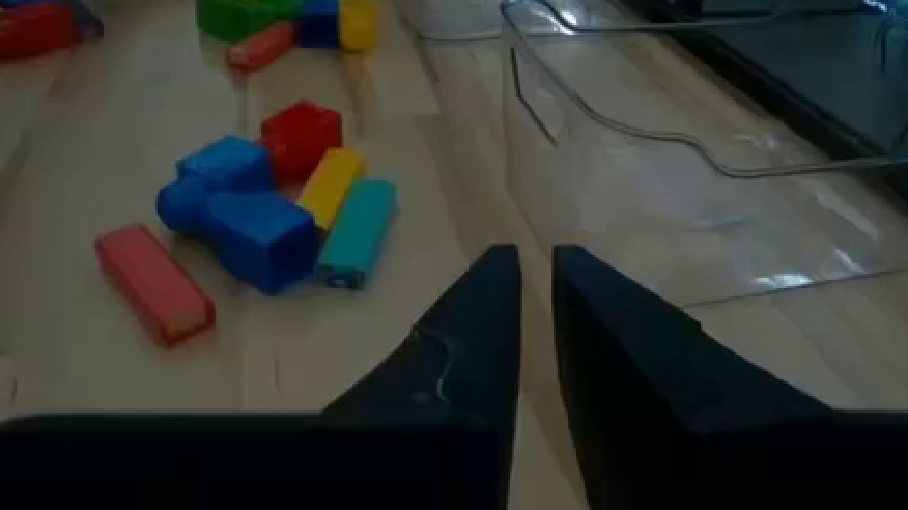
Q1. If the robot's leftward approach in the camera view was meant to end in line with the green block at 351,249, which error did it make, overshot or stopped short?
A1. stopped short

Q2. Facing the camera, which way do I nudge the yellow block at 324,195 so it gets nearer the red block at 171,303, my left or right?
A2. right

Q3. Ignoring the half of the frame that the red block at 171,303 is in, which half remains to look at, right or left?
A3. right

